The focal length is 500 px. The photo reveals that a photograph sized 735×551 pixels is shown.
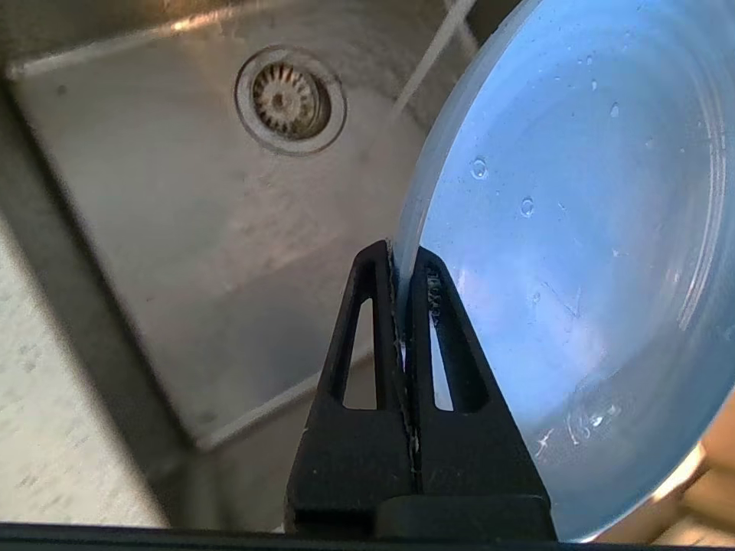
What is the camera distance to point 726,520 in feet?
4.215

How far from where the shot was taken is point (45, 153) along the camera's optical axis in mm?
402

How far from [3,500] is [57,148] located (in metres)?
0.309

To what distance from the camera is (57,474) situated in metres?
0.212

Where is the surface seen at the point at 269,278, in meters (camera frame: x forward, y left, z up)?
(0.478, 0.096, -0.003)

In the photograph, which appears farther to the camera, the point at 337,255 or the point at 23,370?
the point at 337,255

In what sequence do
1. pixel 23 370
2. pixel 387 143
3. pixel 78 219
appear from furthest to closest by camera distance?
1. pixel 387 143
2. pixel 78 219
3. pixel 23 370

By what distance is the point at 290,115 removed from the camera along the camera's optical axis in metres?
0.513

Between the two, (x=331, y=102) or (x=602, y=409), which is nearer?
(x=602, y=409)

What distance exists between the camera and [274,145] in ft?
1.642

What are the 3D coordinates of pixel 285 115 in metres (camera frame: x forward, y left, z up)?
(0.511, 0.085, 0.165)

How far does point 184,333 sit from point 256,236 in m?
0.114

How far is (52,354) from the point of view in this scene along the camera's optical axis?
21.9cm

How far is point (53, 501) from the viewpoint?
8.27 inches

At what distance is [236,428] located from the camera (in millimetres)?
445

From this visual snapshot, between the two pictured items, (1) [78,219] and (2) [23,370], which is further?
(1) [78,219]

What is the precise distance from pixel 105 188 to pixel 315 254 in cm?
20.0

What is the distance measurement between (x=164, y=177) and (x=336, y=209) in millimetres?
171

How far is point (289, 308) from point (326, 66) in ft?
0.873

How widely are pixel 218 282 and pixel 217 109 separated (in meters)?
0.170

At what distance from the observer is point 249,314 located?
0.464m

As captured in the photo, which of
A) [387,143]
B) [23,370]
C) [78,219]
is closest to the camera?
[23,370]

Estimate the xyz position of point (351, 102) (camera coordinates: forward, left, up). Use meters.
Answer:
(0.547, 0.019, 0.190)
